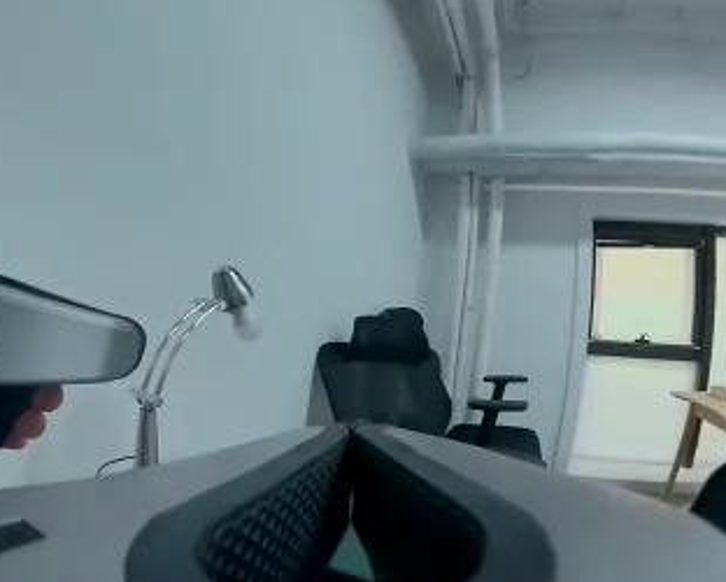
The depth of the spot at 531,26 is 80.5 inches.
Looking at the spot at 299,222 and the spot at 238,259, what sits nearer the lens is the spot at 238,259.
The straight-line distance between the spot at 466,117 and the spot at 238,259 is 77.2 inches.
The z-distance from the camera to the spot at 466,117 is 84.0 inches.
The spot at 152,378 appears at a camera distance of 15.4 inches.
